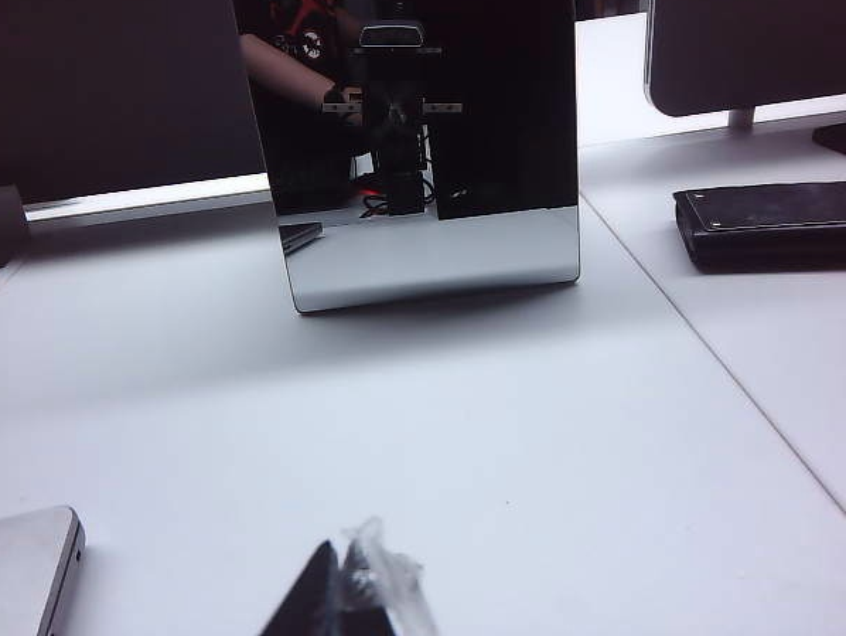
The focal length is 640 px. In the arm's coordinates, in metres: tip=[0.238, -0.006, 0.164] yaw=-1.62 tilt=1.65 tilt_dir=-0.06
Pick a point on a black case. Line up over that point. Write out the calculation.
Black case: at (760, 224)
Where the gripper would land: below the image
Error right in the image ≈ 0.227 m
Error up in the image ≈ 0.336 m
Image right, in the arm's axes = (cos(yaw), sin(yaw)) = (cos(-1.62), sin(-1.62)) = (-0.049, -0.999)
Image up, in the arm's axes = (-sin(yaw), cos(yaw)) = (0.999, -0.049)
Move = error right × image right + error up × image up = 0.227 × (-0.049, -0.999) + 0.336 × (0.999, -0.049) = (0.325, -0.243) m
New position = tip + move = (0.238, -0.006) + (0.325, -0.243) = (0.563, -0.249) m
Distance to move = √(0.325² + (-0.243)²) = 0.406 m
Already lined up (within 0.02 m)? 0.406 ≥ 0.02, so no
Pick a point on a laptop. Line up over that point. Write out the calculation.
Laptop: at (4, 568)
Where the gripper would land: below the image
Error right in the image ≈ -0.169 m
Error up in the image ≈ 0.109 m
Image right, in the arm's axes = (cos(yaw), sin(yaw)) = (cos(-1.62), sin(-1.62)) = (-0.049, -0.999)
Image up, in the arm's axes = (-sin(yaw), cos(yaw)) = (0.999, -0.049)
Move = error right × image right + error up × image up = -0.169 × (-0.049, -0.999) + 0.109 × (0.999, -0.049) = (0.117, 0.163) m
New position = tip + move = (0.238, -0.006) + (0.117, 0.163) = (0.355, 0.157) m
Distance to move = √(0.117² + 0.163²) = 0.201 m
Already lined up (within 0.02 m)? 0.201 ≥ 0.02, so no
